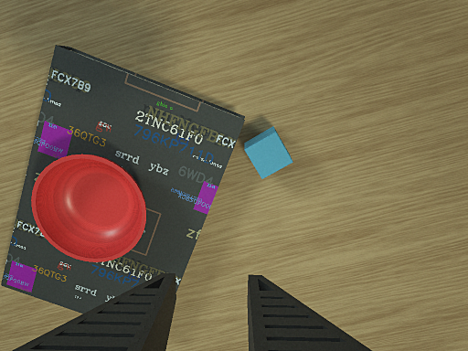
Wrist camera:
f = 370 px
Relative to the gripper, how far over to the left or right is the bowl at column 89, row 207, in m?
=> Left 0.104 metres.
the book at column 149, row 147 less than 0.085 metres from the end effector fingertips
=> No.
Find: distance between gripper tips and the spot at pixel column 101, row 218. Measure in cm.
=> 18.5 centimetres.
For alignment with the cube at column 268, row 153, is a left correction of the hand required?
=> No.
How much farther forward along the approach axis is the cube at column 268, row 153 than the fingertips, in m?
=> 0.148 metres.
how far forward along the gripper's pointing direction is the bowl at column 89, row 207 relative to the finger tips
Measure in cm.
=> 15.3 centimetres.
